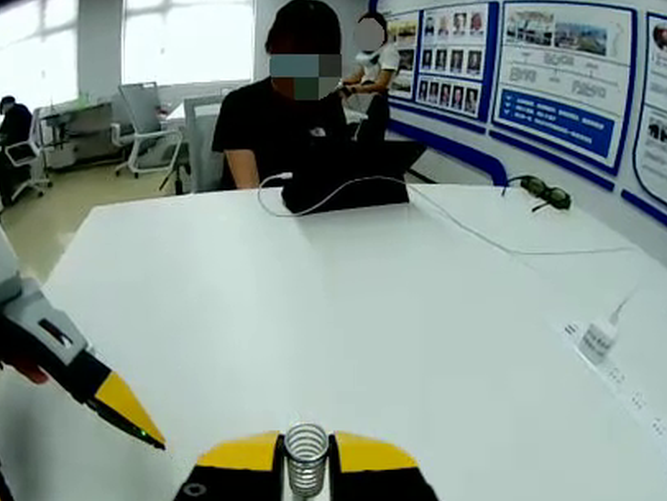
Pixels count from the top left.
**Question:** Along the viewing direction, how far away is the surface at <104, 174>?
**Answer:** 3.20 m.

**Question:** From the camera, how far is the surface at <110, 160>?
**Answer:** 3.48 m.

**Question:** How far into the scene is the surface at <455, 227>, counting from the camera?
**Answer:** 0.55 m.

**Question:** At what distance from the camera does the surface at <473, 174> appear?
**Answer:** 2.77 m.

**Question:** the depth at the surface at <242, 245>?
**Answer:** 0.43 m.

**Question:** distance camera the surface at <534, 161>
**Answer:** 2.11 m.

